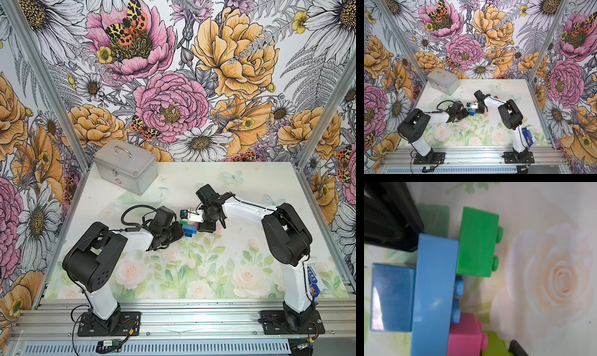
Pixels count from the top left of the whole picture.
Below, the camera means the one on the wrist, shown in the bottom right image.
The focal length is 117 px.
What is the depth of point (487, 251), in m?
0.073
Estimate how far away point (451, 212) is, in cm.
9.2
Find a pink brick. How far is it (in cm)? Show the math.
Pixel: (463, 347)
Opposite edges: (447, 344), (481, 348)
Size in the image = sqrt((481 - 447)^2 + (348 - 344)^2) = 34 px
Real size ≈ 2.2 cm
Distance from the camera = focal length * real size / size in the image = 117 * 2.2 / 34 = 7.6 cm
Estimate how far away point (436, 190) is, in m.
0.089
